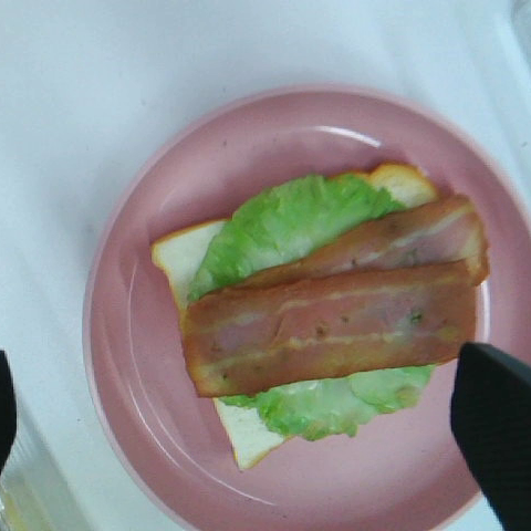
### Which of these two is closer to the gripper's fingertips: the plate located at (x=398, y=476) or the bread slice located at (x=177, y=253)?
bread slice

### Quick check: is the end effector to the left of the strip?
yes

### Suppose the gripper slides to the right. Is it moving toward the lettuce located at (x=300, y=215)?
yes

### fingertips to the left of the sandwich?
yes

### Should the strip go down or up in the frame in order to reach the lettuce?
up

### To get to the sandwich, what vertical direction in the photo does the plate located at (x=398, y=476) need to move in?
up

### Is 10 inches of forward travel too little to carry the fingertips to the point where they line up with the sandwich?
no

